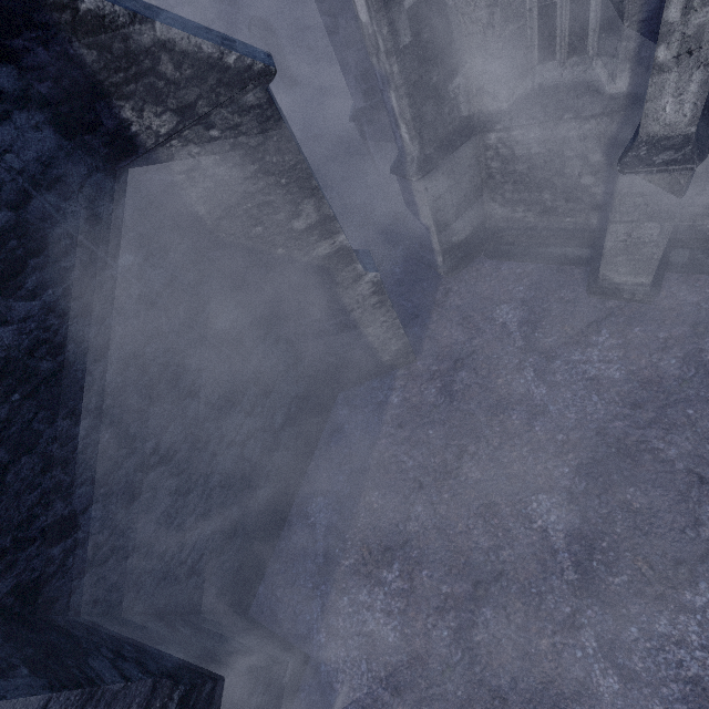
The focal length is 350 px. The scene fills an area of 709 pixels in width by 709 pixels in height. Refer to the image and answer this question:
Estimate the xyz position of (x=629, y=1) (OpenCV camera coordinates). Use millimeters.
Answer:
(3067, -3931, 3949)

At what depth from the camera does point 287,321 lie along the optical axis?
17.3 feet

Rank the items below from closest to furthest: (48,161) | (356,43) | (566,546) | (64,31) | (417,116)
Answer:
(64,31)
(48,161)
(566,546)
(417,116)
(356,43)

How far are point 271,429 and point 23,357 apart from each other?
3128 millimetres

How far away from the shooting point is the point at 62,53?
2680mm

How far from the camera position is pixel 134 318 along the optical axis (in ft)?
11.8

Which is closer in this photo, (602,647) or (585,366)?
(602,647)

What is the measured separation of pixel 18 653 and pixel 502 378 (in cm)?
608

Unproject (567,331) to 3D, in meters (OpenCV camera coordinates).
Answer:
(3.46, -0.37, 5.76)

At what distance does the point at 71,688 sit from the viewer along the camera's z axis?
2.45 m

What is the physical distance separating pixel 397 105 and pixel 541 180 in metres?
2.70

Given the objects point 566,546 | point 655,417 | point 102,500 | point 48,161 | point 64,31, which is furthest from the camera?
point 655,417

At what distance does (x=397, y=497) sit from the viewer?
17.8ft

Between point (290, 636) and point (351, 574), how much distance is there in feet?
3.85

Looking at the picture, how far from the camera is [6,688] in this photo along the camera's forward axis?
7.29 feet

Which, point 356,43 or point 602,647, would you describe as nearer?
point 602,647

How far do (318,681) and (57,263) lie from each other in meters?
5.61

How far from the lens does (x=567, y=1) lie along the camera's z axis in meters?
4.37

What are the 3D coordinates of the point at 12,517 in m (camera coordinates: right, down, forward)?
(-2.82, 1.35, 2.92)

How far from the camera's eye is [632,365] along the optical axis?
16.7 ft

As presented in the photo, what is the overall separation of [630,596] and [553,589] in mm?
750

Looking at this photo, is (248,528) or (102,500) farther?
(248,528)

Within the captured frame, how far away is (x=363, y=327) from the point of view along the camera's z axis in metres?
5.67
